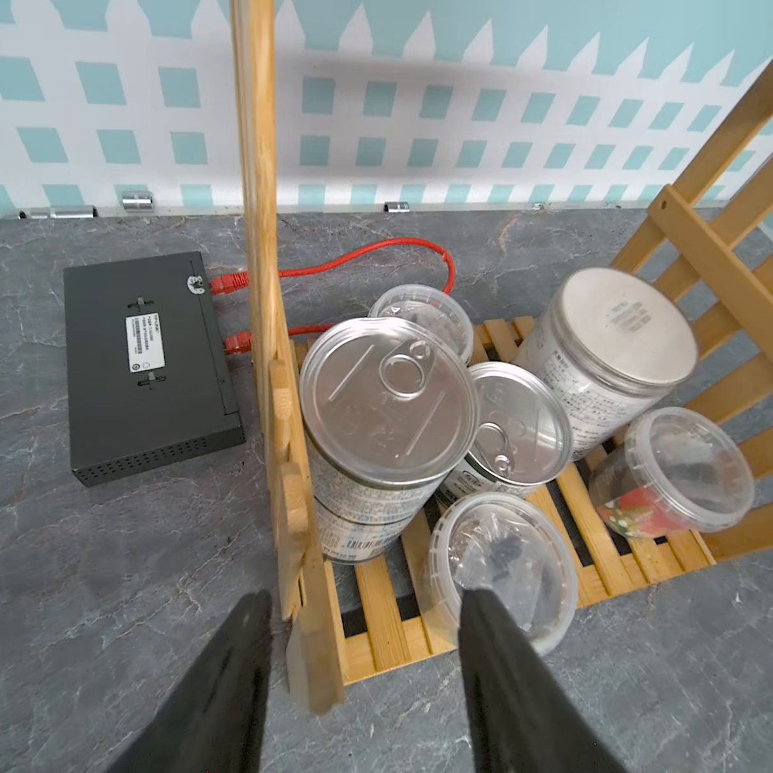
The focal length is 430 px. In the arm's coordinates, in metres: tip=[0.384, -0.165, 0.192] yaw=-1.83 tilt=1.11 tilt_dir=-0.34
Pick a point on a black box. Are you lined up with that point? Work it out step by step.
Black box: pixel (151, 360)
Where the gripper would land, going straight down: (309, 675)
Gap right in the picture: about -0.121 m
Gap up in the picture: about 0.167 m
Picture right, in the arm's axes = (cos(yaw), sin(yaw)) = (cos(-1.83), sin(-1.83)) = (-0.256, -0.967)
Picture up, in the arm's axes = (-sin(yaw), cos(yaw)) = (0.967, -0.256)
Move = gap right * picture right + gap up * picture up = -0.121 * (-0.256, -0.967) + 0.167 * (0.967, -0.256) = (0.192, 0.074) m
Target = tip + move = (0.384, -0.165) + (0.192, 0.074) = (0.576, -0.091) m
Distance to move = sqrt(0.192^2 + 0.074^2) = 0.206 m
Lined up (within 0.02 m)? 0.206 >= 0.02, so no
